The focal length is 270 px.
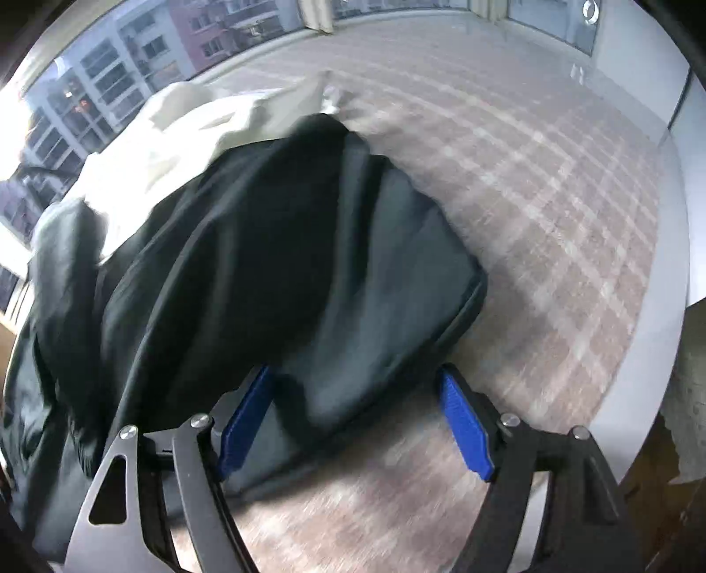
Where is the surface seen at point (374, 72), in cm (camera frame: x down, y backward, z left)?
(-29.5, -26.9, -2.7)

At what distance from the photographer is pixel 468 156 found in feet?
0.59

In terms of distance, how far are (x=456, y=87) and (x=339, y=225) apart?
0.887ft

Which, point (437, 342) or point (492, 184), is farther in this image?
point (492, 184)

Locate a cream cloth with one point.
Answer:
(185,127)

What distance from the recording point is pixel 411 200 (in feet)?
0.40

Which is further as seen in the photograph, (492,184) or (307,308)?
(492,184)

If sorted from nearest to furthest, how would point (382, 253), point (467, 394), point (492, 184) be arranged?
point (467, 394) → point (382, 253) → point (492, 184)

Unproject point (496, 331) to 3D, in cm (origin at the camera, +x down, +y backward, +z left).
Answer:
(1.9, -12.7, -7.4)

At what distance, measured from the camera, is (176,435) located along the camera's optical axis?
0.06m

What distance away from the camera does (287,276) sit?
11.9 cm

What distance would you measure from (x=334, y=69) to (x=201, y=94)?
19.0 cm

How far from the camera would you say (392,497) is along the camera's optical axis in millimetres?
105

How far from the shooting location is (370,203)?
0.422 ft

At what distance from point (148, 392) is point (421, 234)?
15.0 centimetres

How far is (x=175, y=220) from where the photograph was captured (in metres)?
0.12

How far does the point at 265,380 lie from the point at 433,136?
216 millimetres

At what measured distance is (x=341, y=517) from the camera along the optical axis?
0.10 m
